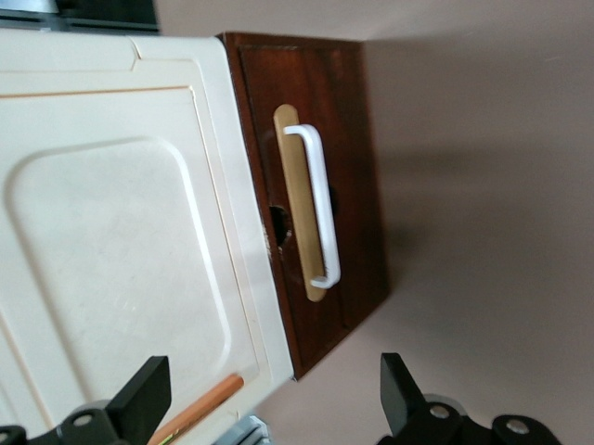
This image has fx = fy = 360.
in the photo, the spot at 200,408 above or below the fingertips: below
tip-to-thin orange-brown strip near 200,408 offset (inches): 3 left; 5 down; 4 forward
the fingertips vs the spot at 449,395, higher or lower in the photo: higher
